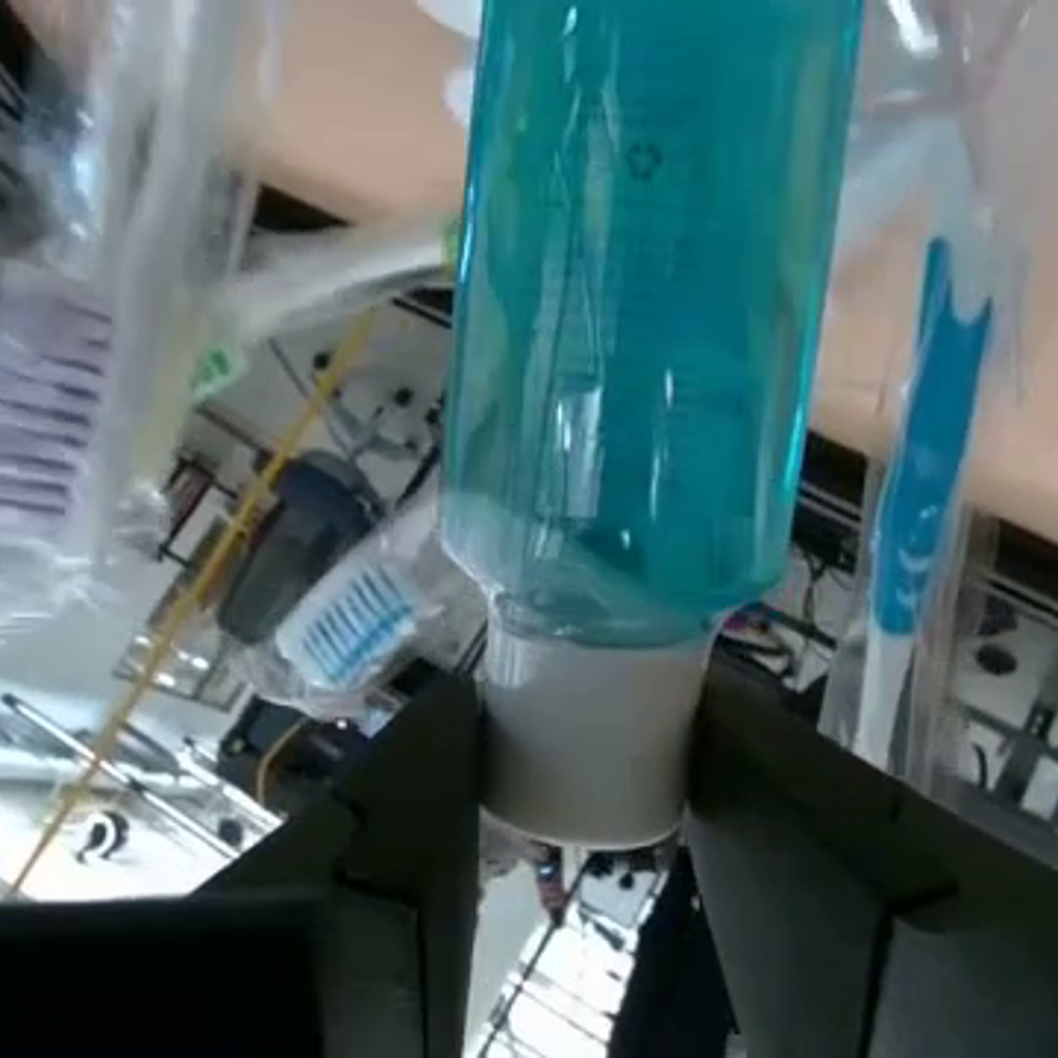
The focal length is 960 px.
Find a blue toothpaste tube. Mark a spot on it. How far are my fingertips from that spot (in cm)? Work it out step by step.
Where the fingertips would meet: at (583, 705), depth ≈ 11.0 cm
Blue toothpaste tube: at (650, 295), depth ≈ 8.2 cm
Forward = object depth - fingertip depth = 8.2 - 11.0 = -2.8 cm
Right of the fingertips ≈ 0.3 cm
Down from the fingertips ≈ -4.0 cm
Straight-line distance = √(forward² + right² + down²) = √((-2.8)² + 0.3² + (-4.0)²) = 4.9 cm
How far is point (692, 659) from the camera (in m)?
0.090
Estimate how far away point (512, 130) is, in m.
0.085
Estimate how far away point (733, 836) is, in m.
0.086
